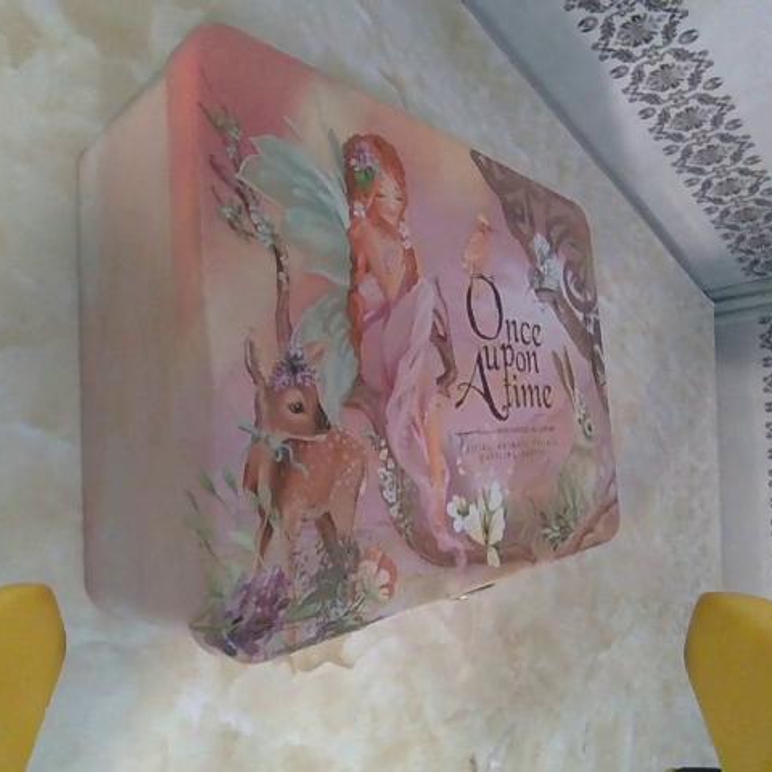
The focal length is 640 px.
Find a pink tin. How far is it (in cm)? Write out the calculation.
Position in the image: (344, 406)
Opposite edges: (340, 84), (354, 627)
Span in pixels = √((354 − 340)² + (627 − 84)²) = 543 px
True span ≈ 17.5 cm
Depth = focal length × true span ÷ span in pixels = 640 × 17.5 ÷ 543 = 20.6 cm
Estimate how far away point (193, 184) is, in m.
0.17
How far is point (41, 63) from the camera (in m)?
0.23
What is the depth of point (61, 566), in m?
0.21
